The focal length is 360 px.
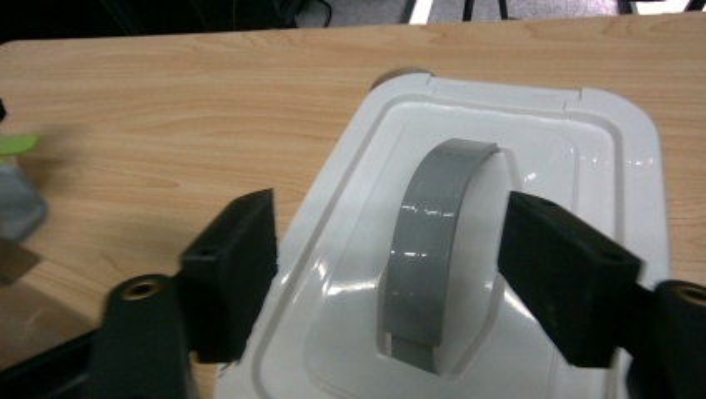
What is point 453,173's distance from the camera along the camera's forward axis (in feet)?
0.515

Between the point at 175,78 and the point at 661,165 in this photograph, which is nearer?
the point at 661,165

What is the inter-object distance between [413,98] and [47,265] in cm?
26.4

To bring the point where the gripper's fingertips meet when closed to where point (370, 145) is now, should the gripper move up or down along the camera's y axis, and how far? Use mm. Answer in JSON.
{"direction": "up", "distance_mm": 42}

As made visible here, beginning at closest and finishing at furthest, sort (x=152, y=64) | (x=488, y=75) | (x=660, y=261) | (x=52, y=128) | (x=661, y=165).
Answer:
(x=660, y=261) → (x=661, y=165) → (x=488, y=75) → (x=52, y=128) → (x=152, y=64)

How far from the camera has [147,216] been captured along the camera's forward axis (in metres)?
0.239

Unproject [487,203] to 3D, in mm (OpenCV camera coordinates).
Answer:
(72, 2, 195)

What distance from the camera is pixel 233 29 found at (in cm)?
140.4

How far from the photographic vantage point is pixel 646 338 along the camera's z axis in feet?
0.210

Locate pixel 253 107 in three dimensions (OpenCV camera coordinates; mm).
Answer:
(-78, -73, 286)

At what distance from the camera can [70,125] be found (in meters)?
0.325

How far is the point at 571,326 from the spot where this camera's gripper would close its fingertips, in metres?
0.056

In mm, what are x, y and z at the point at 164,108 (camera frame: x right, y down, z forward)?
(-162, -78, 310)

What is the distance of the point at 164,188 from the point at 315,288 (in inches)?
5.55

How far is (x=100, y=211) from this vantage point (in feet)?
0.823

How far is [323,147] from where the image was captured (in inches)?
9.62

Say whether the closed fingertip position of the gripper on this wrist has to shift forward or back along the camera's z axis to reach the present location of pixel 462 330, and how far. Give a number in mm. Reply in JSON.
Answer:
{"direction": "forward", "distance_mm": 43}

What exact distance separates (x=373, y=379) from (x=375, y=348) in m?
0.013

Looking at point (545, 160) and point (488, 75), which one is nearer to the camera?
point (545, 160)

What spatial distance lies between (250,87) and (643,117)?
27.3 centimetres

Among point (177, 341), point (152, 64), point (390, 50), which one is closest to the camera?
point (177, 341)

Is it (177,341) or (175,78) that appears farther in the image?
(175,78)

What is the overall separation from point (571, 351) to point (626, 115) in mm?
189

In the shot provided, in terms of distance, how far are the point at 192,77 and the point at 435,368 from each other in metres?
0.315

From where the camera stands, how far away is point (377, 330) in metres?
0.168

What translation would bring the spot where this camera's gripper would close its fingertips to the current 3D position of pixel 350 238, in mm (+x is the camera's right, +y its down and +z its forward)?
(-10, 15, 87)

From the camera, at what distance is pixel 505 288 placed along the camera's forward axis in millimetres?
168
